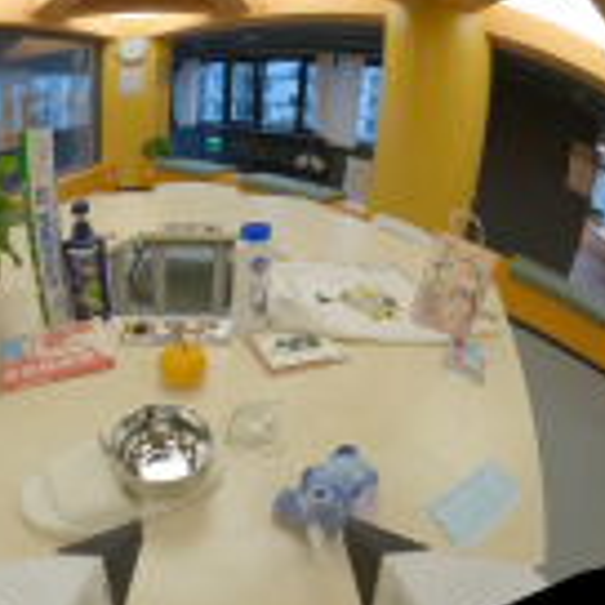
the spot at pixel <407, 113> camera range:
2.69 meters.
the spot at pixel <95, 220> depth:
1.24 meters.
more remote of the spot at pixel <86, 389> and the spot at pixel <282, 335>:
The spot at pixel <282, 335>.
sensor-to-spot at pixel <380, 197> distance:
3.05 meters.
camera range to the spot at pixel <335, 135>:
4.87 meters.
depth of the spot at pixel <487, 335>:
0.88 meters.
